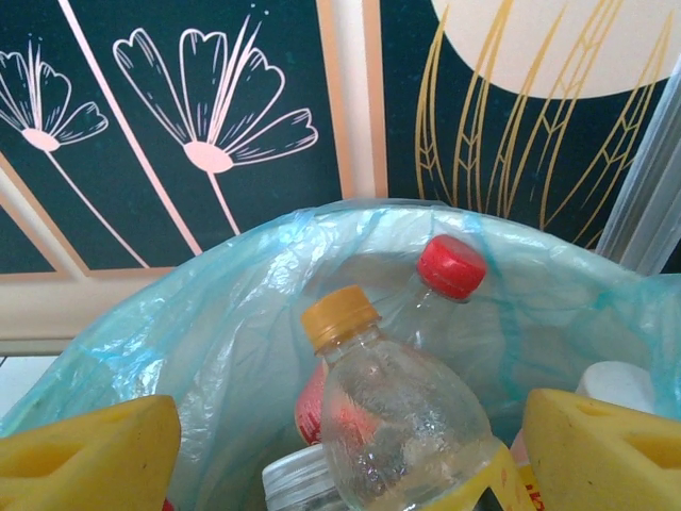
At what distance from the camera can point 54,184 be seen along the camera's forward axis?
40.5 cm

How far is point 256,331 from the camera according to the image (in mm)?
208

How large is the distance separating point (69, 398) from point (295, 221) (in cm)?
11.6

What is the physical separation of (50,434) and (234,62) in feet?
0.997

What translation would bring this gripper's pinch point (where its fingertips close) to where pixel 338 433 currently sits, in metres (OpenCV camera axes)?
(-0.003, 0.029, 0.060)

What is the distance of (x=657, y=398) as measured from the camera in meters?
0.143

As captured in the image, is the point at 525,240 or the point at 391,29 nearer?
the point at 525,240

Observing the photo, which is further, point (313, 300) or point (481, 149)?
point (481, 149)

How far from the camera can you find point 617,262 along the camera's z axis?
404 millimetres

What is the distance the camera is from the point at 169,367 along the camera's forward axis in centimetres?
17.7

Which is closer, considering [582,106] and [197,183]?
[582,106]

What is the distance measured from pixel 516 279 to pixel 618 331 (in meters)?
0.047

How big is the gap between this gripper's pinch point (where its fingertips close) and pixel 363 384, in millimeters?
61

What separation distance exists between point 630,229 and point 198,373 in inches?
15.36

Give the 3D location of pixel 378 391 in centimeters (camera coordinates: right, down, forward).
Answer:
(1.4, 4.7, 15.0)

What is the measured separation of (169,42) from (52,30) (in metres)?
0.086

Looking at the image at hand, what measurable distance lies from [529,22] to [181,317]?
0.293 metres

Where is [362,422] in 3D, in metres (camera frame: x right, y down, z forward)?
(0.008, 0.057, 0.149)

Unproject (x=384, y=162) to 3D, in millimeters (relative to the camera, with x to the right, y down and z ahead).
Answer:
(39, -86, 370)

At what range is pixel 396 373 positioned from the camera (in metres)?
0.153

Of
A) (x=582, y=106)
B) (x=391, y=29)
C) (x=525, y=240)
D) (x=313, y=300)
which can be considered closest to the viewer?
(x=525, y=240)

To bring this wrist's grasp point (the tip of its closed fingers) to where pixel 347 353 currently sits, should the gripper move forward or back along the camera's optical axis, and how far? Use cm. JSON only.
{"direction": "forward", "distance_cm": 6.6}

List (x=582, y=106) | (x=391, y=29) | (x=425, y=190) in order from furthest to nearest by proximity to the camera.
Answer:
(x=425, y=190) → (x=582, y=106) → (x=391, y=29)

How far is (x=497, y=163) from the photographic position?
36.5 cm

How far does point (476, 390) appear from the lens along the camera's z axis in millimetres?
228

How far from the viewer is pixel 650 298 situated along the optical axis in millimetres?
158

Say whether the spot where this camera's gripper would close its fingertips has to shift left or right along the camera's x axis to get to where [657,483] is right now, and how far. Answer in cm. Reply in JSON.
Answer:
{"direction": "right", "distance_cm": 4.1}
